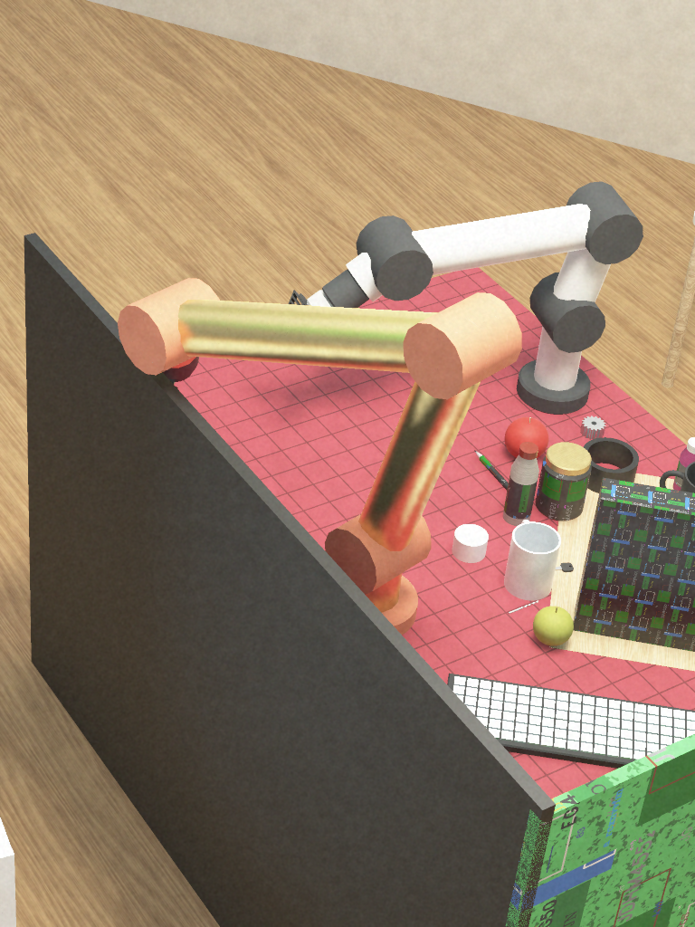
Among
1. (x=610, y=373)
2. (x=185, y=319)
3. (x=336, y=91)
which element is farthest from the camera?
(x=336, y=91)

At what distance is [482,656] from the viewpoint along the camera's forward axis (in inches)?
117.93

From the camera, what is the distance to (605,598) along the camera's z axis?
3007mm

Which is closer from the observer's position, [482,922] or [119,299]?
[482,922]

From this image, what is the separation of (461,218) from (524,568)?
228.9 centimetres

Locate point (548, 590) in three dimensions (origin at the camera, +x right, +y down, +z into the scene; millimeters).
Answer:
(314, 198, 3111)

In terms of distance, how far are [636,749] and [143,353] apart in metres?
0.91

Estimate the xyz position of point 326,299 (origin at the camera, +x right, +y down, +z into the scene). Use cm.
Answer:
(-3.5, -26.7, 324.3)

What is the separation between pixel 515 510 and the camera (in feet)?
10.57

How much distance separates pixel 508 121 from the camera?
5.64 m

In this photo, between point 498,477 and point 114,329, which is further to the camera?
point 498,477

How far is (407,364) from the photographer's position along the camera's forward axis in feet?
8.73

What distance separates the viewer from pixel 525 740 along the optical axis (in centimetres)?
284.4

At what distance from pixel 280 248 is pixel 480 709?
2347mm

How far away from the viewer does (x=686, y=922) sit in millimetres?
2750

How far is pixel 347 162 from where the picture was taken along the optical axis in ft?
17.68

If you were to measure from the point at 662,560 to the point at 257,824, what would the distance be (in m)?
0.75
